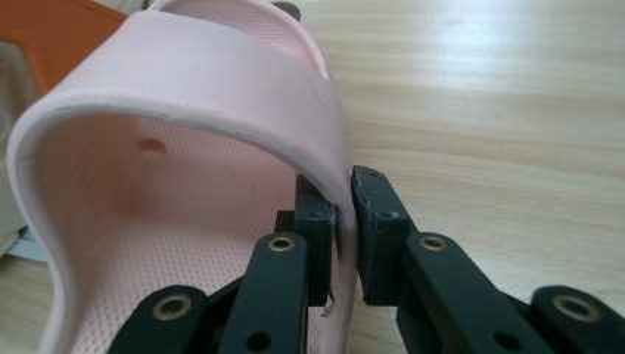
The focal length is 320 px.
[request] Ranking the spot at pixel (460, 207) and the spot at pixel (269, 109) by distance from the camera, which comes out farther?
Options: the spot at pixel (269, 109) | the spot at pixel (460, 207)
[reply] the spot at pixel (460, 207)
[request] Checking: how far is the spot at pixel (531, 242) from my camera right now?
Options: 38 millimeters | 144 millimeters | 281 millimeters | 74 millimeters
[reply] 144 millimeters
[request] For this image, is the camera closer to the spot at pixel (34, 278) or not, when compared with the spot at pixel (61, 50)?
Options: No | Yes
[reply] No
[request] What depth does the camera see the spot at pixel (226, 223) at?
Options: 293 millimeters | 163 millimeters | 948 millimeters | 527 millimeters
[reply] 163 millimeters
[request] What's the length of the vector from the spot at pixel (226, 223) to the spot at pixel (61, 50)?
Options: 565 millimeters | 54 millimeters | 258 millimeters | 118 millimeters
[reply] 118 millimeters
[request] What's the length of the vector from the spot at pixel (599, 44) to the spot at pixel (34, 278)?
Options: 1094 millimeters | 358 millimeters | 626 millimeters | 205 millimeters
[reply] 358 millimeters
